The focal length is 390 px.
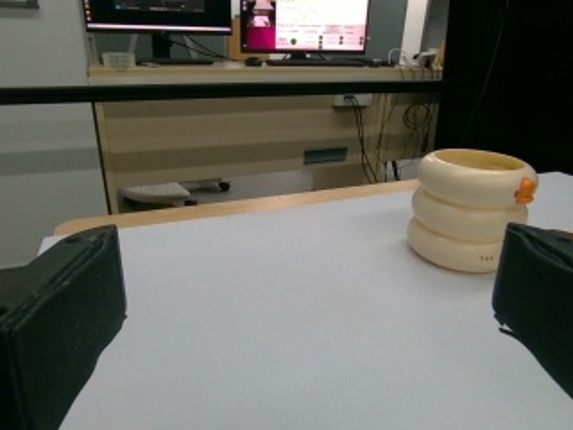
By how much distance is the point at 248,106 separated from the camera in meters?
1.482

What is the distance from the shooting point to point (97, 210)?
138.1cm

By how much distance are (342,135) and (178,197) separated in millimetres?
896

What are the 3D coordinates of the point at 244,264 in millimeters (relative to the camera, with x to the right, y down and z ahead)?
(-41, 47, 373)

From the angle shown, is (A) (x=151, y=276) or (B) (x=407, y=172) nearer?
(A) (x=151, y=276)

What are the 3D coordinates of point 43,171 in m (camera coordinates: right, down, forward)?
(-0.819, -0.148, 1.262)

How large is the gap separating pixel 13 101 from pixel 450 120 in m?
1.468

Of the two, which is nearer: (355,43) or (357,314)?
(357,314)

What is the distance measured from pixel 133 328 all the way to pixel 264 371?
4.13 inches

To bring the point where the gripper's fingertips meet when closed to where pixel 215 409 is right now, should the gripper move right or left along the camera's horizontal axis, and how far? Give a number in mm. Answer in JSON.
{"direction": "left", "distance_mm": 44}

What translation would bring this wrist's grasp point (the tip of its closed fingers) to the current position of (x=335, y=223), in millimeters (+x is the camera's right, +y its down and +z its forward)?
(55, 2, 361)

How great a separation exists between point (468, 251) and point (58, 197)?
1.357m

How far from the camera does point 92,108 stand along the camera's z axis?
1.259 m

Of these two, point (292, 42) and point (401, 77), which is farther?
point (292, 42)

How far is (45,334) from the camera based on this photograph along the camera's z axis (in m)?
0.060

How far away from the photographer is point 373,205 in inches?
21.05

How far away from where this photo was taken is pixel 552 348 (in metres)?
0.075

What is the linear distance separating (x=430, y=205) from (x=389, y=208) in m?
0.153

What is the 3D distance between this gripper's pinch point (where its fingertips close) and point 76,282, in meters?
0.062

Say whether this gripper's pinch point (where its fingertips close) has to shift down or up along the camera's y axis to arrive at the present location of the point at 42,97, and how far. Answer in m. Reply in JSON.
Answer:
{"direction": "up", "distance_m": 0.305}

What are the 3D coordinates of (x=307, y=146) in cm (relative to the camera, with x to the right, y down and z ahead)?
(8.5, -29.2, 165.5)

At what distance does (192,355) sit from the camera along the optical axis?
0.259 metres

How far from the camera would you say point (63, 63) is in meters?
1.185

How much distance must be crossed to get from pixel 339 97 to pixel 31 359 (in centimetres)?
164.9

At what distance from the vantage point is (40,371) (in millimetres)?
58

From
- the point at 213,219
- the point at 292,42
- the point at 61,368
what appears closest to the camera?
the point at 61,368

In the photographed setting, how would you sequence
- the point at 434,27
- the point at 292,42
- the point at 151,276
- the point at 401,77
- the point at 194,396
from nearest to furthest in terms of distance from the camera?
the point at 194,396
the point at 151,276
the point at 401,77
the point at 292,42
the point at 434,27
